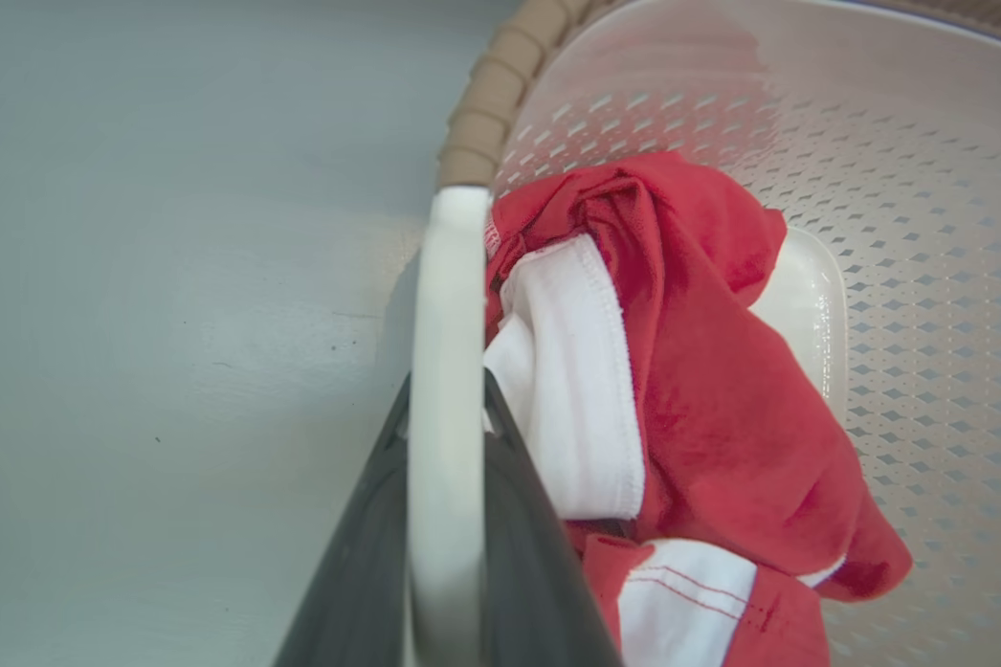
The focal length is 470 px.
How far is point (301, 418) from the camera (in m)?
0.228
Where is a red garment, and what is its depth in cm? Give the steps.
Pixel: (756, 491)
Edges: (593, 167), (739, 554)
Span in pixels = sqrt((739 - 593)^2 + (554 - 167)^2) = 414 px
Actual span ≈ 11.8 cm
Depth = focal length * actual span / span in pixels = 470 * 11.8 / 414 = 13.4 cm
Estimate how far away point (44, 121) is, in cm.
19.9
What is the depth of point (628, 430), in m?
0.126
